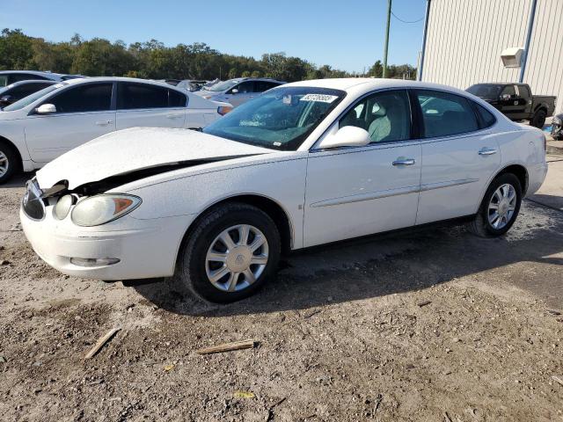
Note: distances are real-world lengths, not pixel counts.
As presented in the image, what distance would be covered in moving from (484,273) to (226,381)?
8.68ft

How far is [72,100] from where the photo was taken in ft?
23.1

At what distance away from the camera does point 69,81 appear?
718 cm

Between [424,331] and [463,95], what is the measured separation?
263 cm

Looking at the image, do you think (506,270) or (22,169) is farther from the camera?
(22,169)

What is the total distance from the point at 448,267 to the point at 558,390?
1739mm

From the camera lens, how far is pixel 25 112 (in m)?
6.79

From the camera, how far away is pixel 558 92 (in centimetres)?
1959

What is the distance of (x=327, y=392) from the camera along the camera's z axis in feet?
8.07

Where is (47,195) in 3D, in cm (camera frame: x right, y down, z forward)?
(-153, -10, 306)

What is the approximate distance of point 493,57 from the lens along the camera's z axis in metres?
22.5

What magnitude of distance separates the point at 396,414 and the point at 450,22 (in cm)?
2606

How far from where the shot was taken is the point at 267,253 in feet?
11.2

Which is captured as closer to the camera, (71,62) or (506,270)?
(506,270)

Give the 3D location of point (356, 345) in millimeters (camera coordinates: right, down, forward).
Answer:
(468, 841, 2912)

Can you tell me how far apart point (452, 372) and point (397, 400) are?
47 cm

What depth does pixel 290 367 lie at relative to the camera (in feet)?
8.77

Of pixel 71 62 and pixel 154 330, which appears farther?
pixel 71 62

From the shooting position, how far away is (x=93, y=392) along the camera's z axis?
2.40 meters

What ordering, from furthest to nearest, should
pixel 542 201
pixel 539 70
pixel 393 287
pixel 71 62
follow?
pixel 71 62, pixel 539 70, pixel 542 201, pixel 393 287

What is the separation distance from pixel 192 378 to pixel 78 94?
5830 millimetres

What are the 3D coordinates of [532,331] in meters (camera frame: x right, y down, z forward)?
(1.70, 0.81, 3.17)

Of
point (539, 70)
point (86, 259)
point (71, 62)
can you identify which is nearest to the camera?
point (86, 259)
